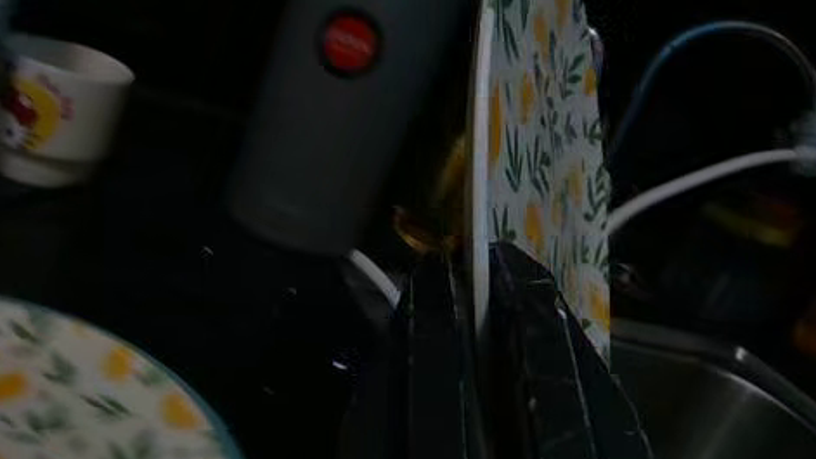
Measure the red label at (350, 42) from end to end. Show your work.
Actual size ≈ 4.0 cm
Edges: (350, 14), (350, 75)
Size in the image = 75 − 14 = 61 px
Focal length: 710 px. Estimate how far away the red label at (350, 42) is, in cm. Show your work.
Depth = focal length × actual size / size in the image = 710 × 4.0 / 61 = 46.6 cm
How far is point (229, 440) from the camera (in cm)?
26.4
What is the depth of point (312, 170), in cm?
49.8
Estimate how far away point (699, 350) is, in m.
0.75
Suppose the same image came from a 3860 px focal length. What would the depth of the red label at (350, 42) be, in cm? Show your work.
Depth = focal length × actual size / size in the image = 3860 × 4.0 / 61 = 253.1 cm
